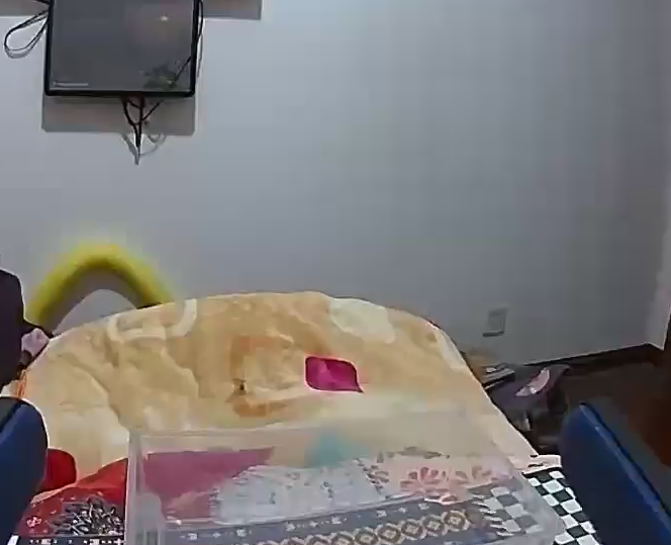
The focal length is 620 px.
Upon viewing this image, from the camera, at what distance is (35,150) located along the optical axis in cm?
150.1

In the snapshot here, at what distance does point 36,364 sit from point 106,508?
45.6cm

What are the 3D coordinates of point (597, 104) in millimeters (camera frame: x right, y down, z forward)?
(953, -588, 2043)

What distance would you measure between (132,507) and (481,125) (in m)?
1.780

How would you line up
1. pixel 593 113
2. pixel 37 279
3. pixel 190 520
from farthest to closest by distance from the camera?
1. pixel 593 113
2. pixel 37 279
3. pixel 190 520

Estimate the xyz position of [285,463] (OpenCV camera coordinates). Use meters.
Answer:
(-0.036, 0.144, 0.451)

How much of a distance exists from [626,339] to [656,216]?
0.522 m

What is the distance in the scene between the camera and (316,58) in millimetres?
1683

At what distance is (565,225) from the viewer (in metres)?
2.123

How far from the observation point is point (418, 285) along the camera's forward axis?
1.983 meters

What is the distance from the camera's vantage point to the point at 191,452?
1.412ft

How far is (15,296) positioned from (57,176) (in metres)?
0.644

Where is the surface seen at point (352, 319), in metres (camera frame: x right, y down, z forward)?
(0.029, 0.079, 1.057)

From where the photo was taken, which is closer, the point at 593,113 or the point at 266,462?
the point at 266,462

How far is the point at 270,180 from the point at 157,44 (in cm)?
49.7

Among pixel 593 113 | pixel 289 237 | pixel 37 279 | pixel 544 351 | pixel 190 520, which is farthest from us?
pixel 544 351

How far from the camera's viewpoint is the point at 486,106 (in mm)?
1896

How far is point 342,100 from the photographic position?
5.704 feet

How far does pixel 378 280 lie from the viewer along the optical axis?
6.332ft

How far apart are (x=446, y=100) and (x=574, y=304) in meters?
0.951

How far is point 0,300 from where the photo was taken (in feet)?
3.145

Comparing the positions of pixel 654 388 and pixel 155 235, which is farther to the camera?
pixel 654 388

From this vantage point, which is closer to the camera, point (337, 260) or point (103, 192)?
point (103, 192)
